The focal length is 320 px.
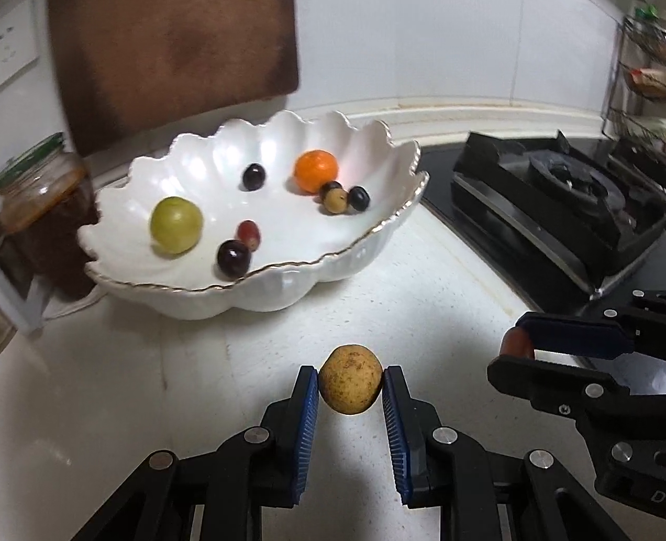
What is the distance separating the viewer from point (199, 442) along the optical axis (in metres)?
0.153

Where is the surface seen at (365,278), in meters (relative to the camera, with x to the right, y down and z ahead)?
(0.024, 0.006, 0.238)

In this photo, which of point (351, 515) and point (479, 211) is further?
point (479, 211)

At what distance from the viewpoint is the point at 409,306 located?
0.216 m

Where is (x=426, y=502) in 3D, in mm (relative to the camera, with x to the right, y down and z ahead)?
(23, 57, 62)

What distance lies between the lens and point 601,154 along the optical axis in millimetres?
462

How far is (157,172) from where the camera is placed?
0.966 ft

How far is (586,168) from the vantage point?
28.3 cm

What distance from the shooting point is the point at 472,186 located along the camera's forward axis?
1.007 ft

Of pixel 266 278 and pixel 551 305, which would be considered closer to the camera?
pixel 266 278

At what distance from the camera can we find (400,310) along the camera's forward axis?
214mm

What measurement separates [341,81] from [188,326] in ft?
1.132

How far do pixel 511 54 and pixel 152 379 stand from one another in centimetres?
66.6

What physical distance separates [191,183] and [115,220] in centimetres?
10.3

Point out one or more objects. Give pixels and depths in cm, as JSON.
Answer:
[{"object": "speckled round fruit", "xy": [350, 380], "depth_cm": 10.8}]

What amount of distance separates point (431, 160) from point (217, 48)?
28.5cm

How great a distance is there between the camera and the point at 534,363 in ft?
0.334

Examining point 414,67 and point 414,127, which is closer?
point 414,67
